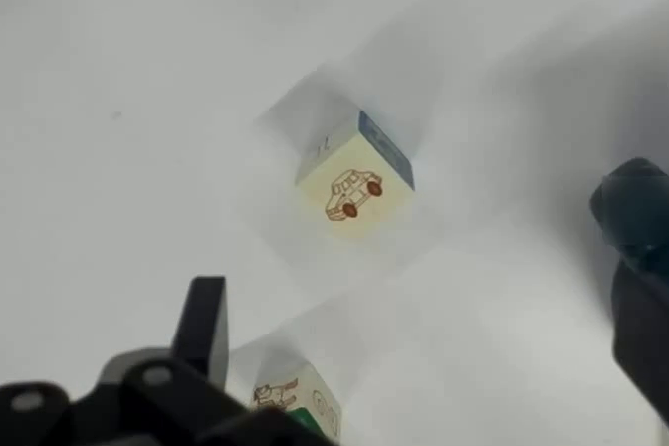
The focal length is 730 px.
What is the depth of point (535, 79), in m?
0.261
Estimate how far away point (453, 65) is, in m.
0.262
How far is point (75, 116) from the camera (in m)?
0.285
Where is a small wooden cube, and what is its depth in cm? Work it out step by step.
Position in the image: (357, 171)
Edges: (315, 209), (395, 145)
Apparent size = sqrt((395 - 315)**2 + (209 - 145)**2) = 102 px
True size ~ 3.7 cm
Depth = focal length * true size / apparent size = 730 * 3.7 / 102 = 26.5 cm
